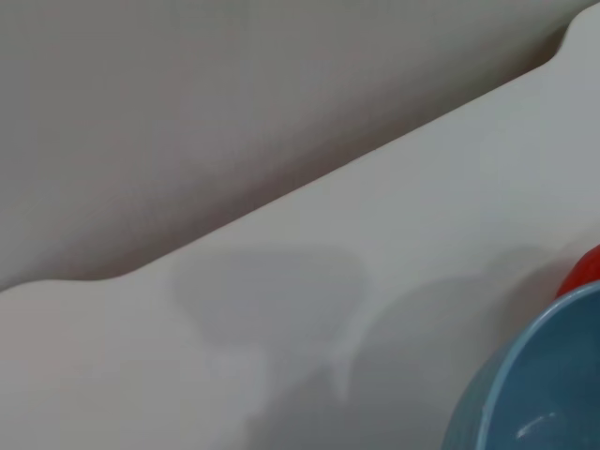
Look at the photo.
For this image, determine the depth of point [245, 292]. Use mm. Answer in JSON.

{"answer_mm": 317}

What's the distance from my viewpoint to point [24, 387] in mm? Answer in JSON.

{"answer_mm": 294}

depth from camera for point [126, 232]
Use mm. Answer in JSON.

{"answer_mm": 337}

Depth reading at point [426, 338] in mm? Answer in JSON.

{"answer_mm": 304}

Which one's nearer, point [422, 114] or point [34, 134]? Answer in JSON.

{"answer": "point [34, 134]"}

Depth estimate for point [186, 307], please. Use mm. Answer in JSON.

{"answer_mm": 313}

